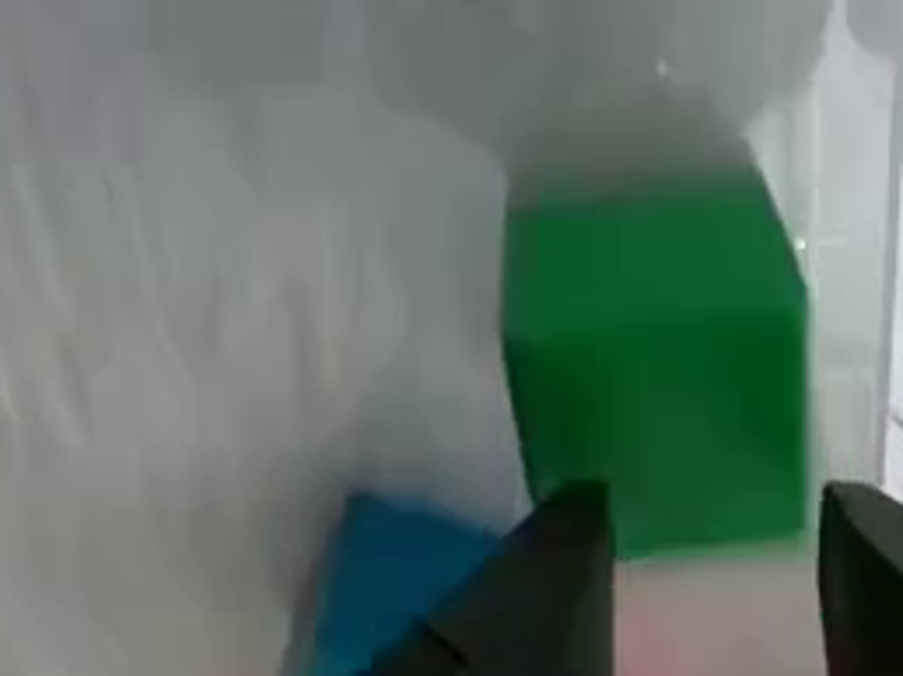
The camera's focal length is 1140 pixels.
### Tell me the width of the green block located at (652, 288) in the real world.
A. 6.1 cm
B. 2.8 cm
B.

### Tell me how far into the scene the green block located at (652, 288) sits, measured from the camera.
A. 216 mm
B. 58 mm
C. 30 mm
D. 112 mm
D.

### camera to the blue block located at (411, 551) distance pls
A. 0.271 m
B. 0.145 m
B.

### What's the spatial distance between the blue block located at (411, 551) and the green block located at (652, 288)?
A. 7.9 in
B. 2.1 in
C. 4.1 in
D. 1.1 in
B.

